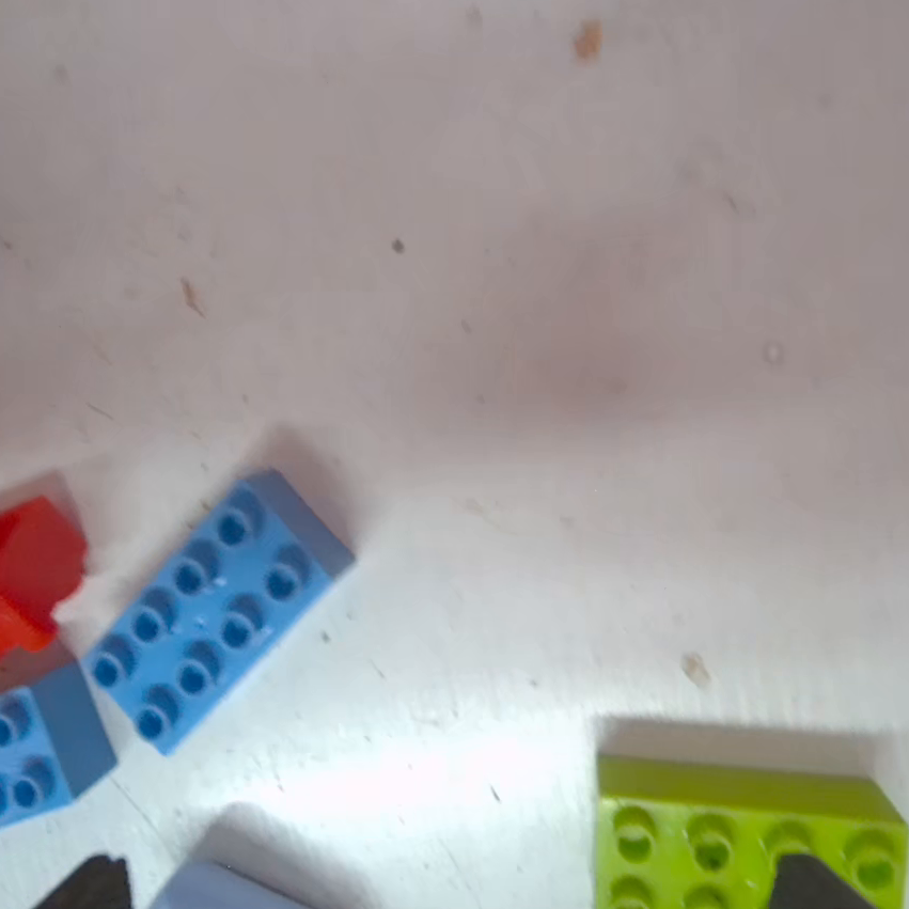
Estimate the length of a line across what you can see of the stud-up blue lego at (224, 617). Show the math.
Real span ≈ 3.0 cm
Opposite edges: (168, 565), (264, 655)
Span in the image = √((264 − 168)² + (655 − 565)²) = 132 px
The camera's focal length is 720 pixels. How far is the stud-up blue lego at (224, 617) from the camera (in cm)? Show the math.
Distance from the camera = focal length × real span / span in the image = 720 × 3.0 / 132 = 16.4 cm
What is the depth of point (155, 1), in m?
0.18
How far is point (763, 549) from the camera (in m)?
0.17
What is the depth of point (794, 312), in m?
0.16
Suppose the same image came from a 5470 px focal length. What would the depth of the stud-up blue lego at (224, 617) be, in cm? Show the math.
Distance from the camera = focal length × real span / span in the image = 5470 × 3.0 / 132 = 124.3 cm
